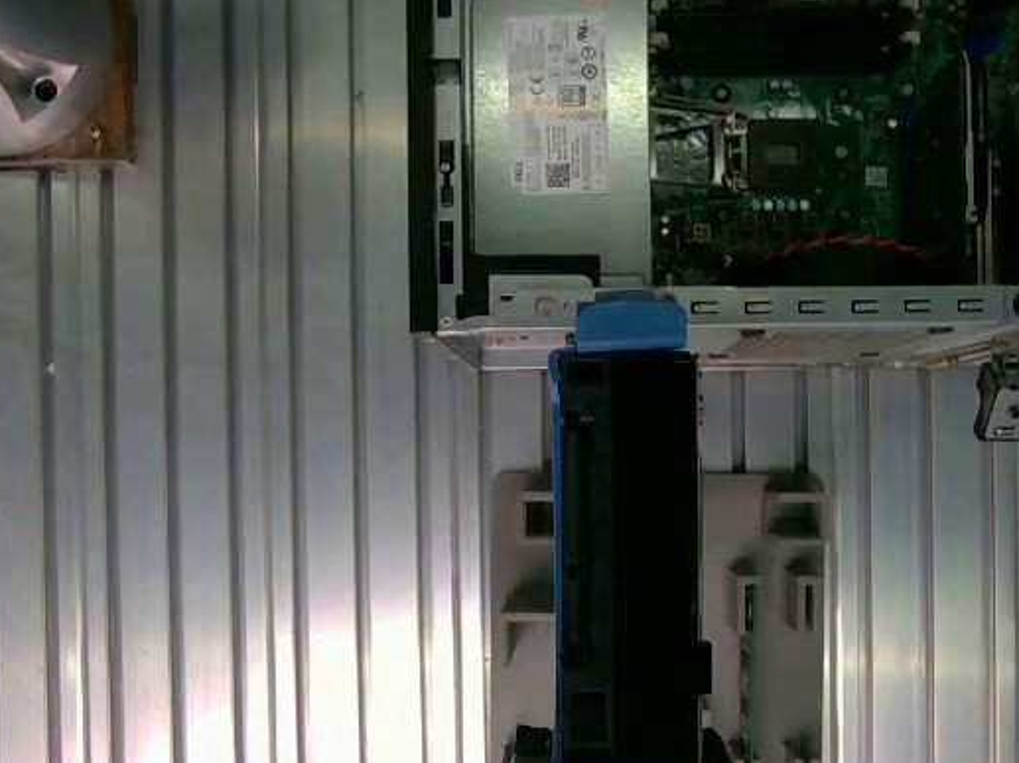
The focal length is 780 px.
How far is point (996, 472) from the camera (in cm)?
49.3
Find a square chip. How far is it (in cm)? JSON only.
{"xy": [779, 144], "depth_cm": 47.0}
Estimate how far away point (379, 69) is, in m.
0.49
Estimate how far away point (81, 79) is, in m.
0.46
